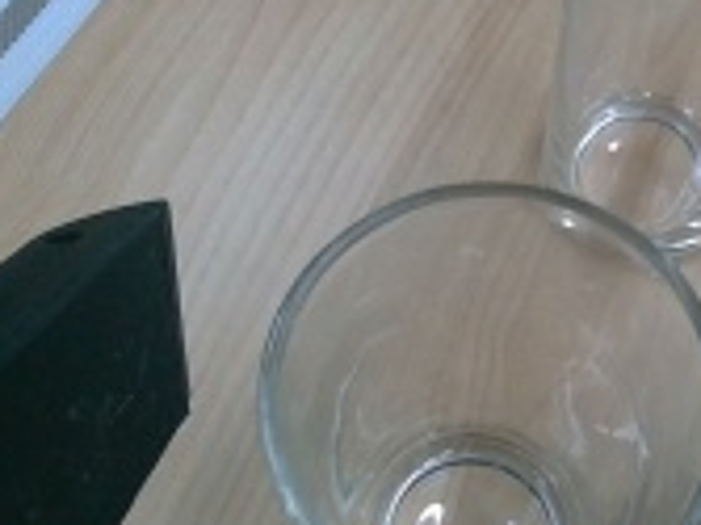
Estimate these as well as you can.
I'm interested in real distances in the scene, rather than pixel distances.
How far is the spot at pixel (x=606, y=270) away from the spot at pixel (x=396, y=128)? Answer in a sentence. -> The vector from the spot at pixel (x=606, y=270) to the spot at pixel (x=396, y=128) has a length of 148 mm.
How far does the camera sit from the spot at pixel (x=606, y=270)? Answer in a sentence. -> The distance from the camera to the spot at pixel (x=606, y=270) is 135 mm.
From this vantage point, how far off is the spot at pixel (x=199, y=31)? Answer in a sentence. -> The z-distance from the camera to the spot at pixel (x=199, y=31) is 298 mm.
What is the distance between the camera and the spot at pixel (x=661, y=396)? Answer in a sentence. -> The z-distance from the camera to the spot at pixel (x=661, y=396) is 138 mm.
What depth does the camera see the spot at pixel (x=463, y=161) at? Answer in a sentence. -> In camera coordinates, the spot at pixel (x=463, y=161) has a depth of 267 mm.
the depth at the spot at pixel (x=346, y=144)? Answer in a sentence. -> From the viewpoint of this photo, the spot at pixel (x=346, y=144) is 273 mm away.
